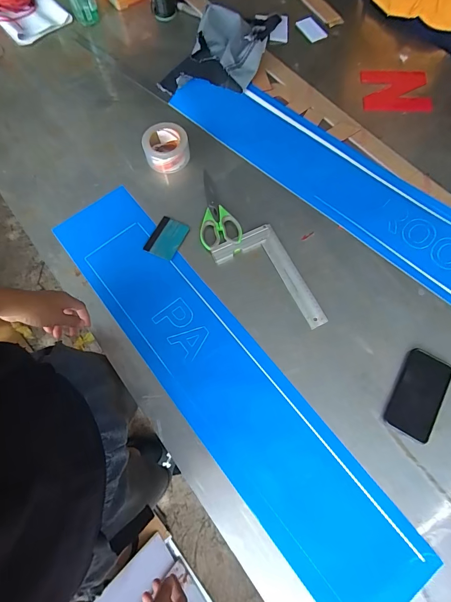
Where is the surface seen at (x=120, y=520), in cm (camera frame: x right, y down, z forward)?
(-15.7, 32.7, 49.9)

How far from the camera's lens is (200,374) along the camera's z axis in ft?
2.171

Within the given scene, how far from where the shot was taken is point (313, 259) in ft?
2.455

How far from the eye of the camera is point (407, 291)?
0.714 metres

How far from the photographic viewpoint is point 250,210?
0.780 m

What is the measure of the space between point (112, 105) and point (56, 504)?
0.908m

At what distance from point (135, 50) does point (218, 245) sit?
2.758 feet

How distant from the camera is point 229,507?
1.919 feet

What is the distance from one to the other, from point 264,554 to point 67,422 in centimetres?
42.0

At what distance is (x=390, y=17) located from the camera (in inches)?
39.94

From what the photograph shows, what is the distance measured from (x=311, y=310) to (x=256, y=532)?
0.416 meters

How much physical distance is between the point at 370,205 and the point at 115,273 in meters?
0.617

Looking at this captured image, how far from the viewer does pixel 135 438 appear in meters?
1.299

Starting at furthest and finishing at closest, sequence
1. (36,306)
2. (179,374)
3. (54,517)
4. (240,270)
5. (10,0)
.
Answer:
(10,0), (240,270), (179,374), (36,306), (54,517)

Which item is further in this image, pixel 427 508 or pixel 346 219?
pixel 346 219

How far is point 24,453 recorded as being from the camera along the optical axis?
28.4cm

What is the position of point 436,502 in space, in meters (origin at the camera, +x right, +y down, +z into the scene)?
(0.360, 0.344, 0.571)

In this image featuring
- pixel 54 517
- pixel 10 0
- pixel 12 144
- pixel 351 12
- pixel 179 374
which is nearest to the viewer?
pixel 54 517

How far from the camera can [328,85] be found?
3.077 feet

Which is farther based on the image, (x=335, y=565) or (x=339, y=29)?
(x=339, y=29)

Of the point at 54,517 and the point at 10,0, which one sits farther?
the point at 10,0

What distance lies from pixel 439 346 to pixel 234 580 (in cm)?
106.5

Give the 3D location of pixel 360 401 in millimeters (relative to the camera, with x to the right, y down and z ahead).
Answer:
(257, 190, 637)
